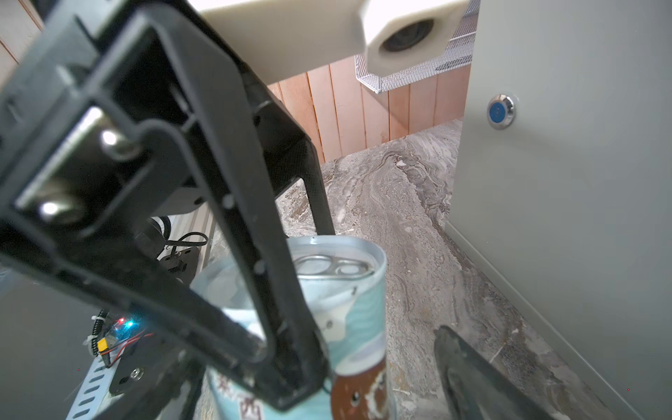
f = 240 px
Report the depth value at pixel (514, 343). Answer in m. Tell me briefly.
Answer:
The distance from the camera to pixel (514, 343) is 0.222m.
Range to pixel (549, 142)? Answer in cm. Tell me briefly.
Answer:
The estimated depth of pixel (549, 142) from the camera is 16.7cm.
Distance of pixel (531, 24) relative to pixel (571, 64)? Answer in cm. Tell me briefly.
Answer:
The direct distance between pixel (571, 64) and pixel (531, 24) works out to 3.7cm.
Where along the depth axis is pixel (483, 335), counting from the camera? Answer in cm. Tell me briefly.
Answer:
Pixel (483, 335) sits 23.2cm from the camera.
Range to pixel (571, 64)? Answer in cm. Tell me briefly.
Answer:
Seen from the camera, pixel (571, 64) lies at a depth of 14.3cm.
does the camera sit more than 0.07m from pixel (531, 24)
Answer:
yes
